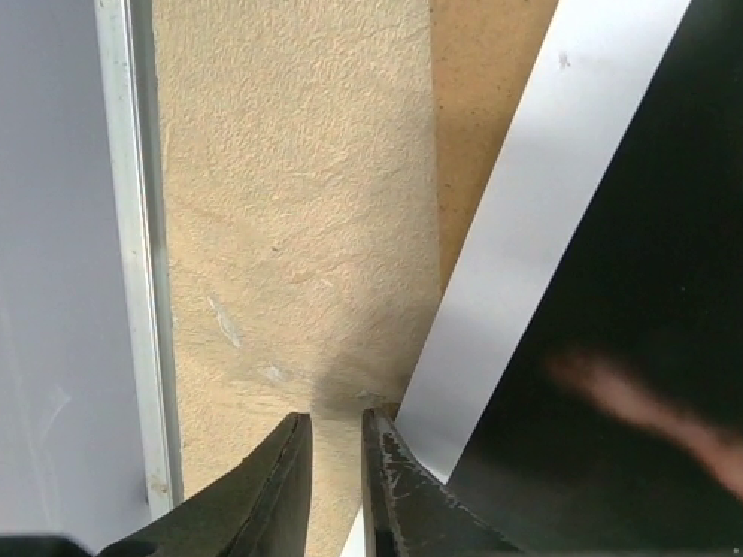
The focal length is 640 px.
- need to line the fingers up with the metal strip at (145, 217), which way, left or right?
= left
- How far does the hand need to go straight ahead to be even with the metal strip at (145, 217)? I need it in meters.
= 0.048
